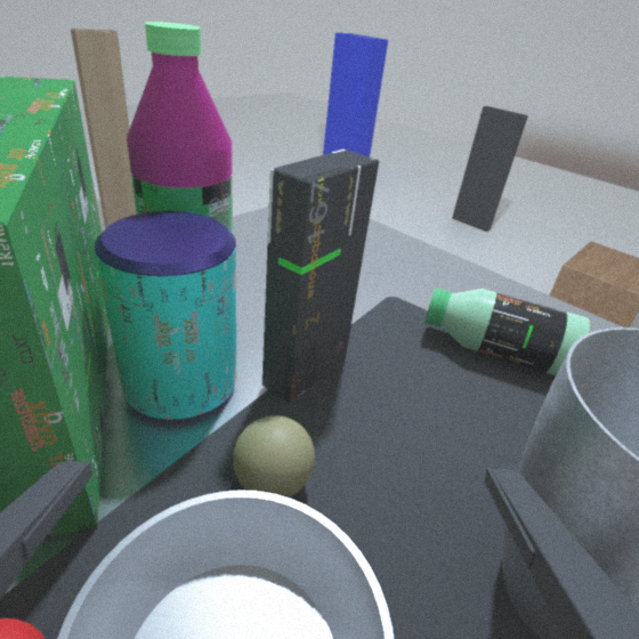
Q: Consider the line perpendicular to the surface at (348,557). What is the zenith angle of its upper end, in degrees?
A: 82
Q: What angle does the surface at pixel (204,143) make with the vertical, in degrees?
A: 26
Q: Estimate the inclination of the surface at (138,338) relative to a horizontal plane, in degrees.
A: 90
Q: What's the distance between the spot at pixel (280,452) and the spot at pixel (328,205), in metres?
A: 0.13
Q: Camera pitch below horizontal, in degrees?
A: 35
